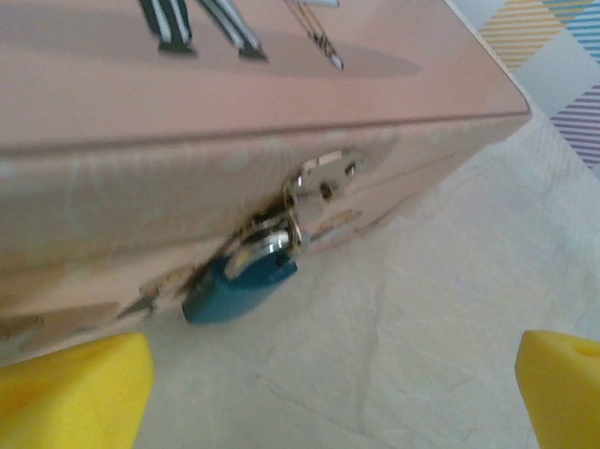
For a straight-on approach to the padlock seen at (240, 278), what lateral and vertical repositioning does the gripper need first (metres)?
left 0.023 meters and up 0.010 meters
